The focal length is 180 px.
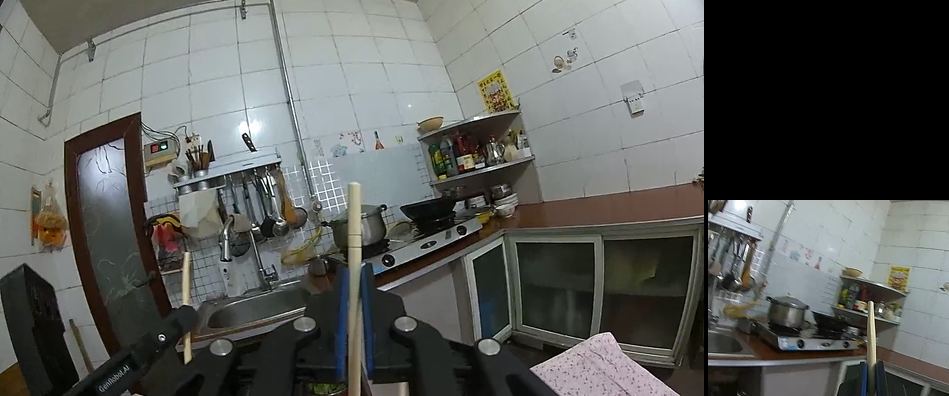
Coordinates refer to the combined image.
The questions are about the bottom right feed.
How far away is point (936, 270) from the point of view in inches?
66.32

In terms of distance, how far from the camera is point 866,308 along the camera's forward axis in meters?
1.800

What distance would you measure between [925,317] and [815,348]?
1.221 m

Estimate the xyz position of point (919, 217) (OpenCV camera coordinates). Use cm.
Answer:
(107.3, -107.0, 196.3)

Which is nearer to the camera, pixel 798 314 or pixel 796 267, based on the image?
pixel 798 314

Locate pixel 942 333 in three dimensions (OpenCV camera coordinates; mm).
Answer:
(1097, 332, 1507)

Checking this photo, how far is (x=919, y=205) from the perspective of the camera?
1993 mm

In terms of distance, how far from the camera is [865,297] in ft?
5.991

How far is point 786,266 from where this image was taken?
1.444 metres

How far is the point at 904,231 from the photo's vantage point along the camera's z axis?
206.1cm

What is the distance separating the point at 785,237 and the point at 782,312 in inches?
25.74

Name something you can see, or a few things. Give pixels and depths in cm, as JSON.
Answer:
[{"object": "wooden chopstick", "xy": [871, 341], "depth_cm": 12.9}, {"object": "dark wok", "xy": [830, 320], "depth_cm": 136.1}, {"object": "lidded pot", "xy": [786, 311], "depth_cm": 107.4}, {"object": "gas stove", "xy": [811, 341], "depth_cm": 106.8}]

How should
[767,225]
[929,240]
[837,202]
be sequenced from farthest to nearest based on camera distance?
1. [929,240]
2. [837,202]
3. [767,225]

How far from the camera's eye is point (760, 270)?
4.186ft

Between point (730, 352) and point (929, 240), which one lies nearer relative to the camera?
point (730, 352)

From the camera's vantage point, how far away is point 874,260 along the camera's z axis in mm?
2267

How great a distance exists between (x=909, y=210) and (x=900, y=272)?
0.932 m

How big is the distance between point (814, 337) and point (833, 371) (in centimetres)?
30.0
